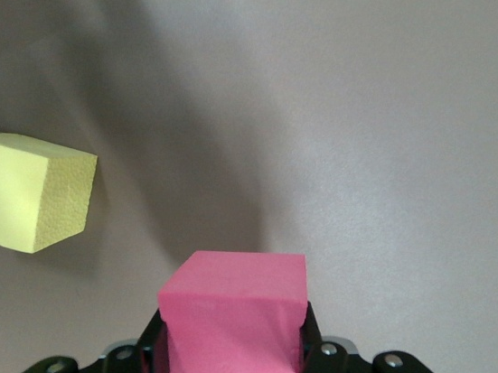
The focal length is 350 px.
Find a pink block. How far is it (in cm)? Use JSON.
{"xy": [233, 307], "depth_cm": 13.3}
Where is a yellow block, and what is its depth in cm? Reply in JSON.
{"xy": [28, 183], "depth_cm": 20.0}
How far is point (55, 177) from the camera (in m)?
0.211
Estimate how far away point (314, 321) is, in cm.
13.7
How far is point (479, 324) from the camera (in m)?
0.258
